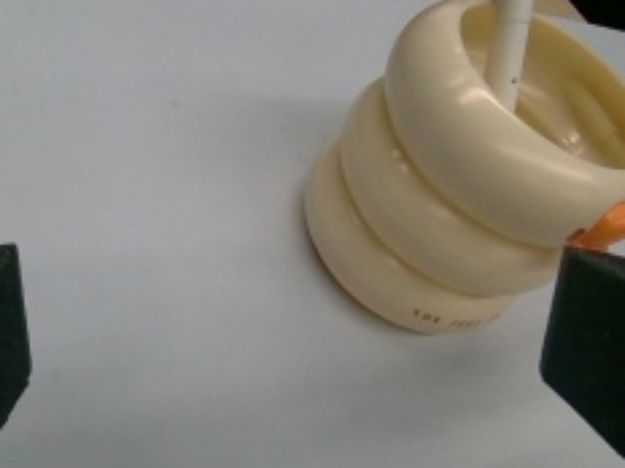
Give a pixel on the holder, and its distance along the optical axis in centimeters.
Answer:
[470,197], 18.8 centimeters

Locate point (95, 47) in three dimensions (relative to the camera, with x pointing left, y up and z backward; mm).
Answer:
(100, 86, -263)

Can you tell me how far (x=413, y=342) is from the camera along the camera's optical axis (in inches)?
9.67

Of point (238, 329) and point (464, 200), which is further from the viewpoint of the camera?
point (238, 329)

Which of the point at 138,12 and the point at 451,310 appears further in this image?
the point at 138,12

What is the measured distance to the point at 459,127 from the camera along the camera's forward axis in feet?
0.598

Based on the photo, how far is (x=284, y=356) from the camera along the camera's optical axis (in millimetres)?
214

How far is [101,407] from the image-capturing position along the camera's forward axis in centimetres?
17.3

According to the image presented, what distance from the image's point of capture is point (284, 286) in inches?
9.15

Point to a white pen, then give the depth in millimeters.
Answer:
(515, 17), 216 millimeters

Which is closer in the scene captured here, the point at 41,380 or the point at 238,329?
the point at 41,380

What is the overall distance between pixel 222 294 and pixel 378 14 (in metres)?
0.250

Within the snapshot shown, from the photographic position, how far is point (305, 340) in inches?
8.76

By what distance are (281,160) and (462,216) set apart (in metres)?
0.104

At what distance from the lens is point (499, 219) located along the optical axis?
0.619ft

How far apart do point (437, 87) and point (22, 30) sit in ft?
0.596

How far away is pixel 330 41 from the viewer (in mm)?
349

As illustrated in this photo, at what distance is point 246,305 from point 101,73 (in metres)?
0.125

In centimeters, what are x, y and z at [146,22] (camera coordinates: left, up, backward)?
(8.3, 10.5, -28.9)
